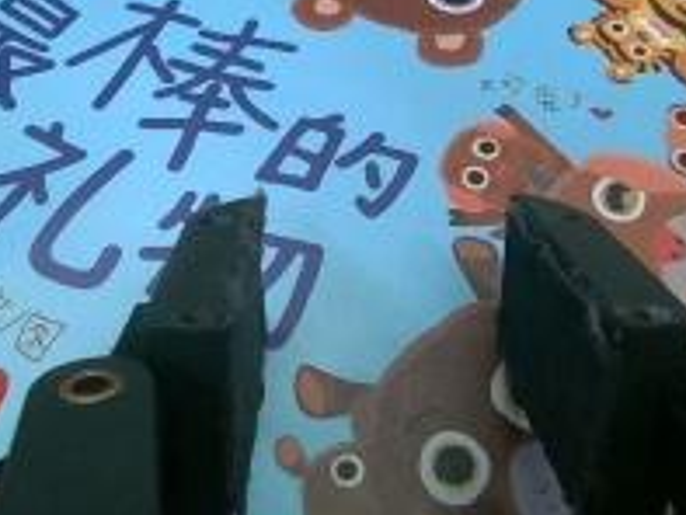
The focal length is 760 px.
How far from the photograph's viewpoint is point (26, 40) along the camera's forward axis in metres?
0.146

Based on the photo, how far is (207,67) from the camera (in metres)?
0.141

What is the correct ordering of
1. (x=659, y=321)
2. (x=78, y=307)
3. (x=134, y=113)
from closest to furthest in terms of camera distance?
(x=659, y=321) → (x=78, y=307) → (x=134, y=113)

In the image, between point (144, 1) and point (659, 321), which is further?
point (144, 1)

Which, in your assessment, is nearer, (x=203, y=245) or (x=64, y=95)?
(x=203, y=245)

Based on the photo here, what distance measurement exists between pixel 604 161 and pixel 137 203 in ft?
0.259

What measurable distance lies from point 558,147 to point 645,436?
2.77 inches

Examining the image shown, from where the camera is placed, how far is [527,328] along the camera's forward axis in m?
0.088

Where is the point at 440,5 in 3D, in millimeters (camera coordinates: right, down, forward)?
(19, -50, 149)

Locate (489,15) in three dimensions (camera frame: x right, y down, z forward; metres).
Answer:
(0.029, -0.048, 0.147)

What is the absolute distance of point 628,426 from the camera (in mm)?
70

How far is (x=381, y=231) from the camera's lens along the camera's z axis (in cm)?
12.2

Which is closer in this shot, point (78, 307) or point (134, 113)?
point (78, 307)

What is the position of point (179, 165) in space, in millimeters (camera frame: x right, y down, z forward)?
(-28, -16, 129)

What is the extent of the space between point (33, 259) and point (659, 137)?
10.7cm

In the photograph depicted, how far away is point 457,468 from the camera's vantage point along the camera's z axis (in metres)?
0.103

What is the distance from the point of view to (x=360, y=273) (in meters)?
0.118

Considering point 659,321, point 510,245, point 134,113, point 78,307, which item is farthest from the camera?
point 134,113

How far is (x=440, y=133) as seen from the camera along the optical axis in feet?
0.433

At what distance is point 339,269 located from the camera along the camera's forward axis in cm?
11.8

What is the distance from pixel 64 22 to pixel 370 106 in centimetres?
6.5
